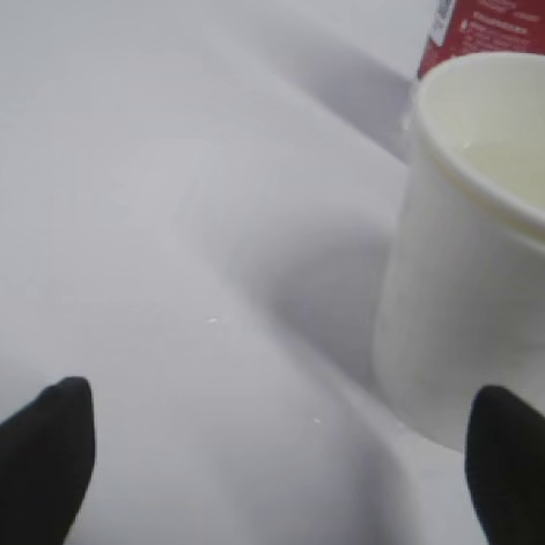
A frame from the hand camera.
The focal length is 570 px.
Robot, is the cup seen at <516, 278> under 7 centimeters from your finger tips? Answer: yep
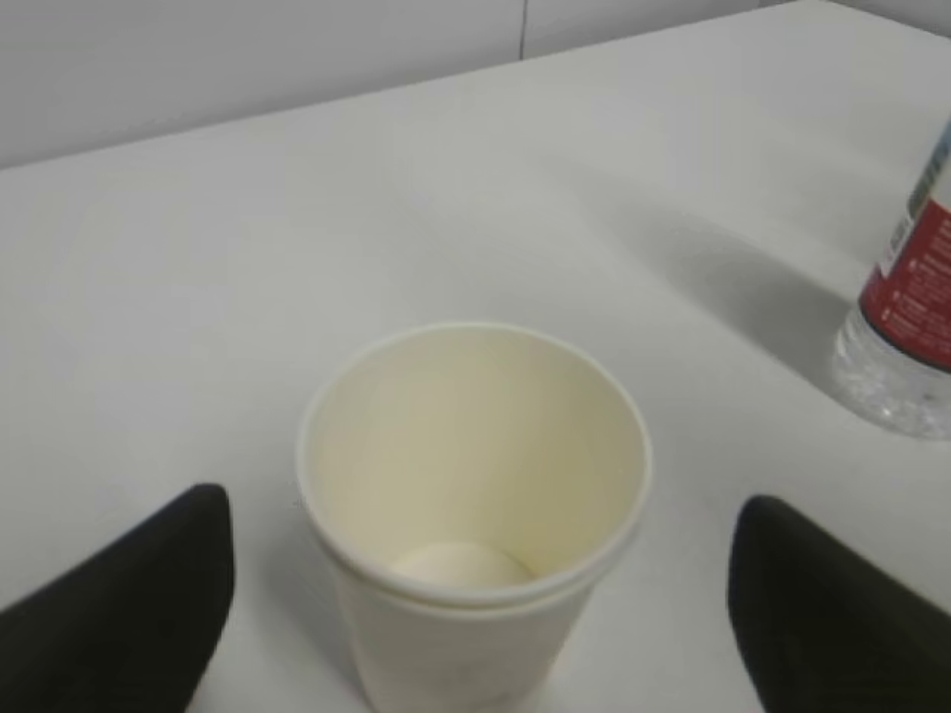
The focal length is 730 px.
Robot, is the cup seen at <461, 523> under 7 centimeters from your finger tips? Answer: nope
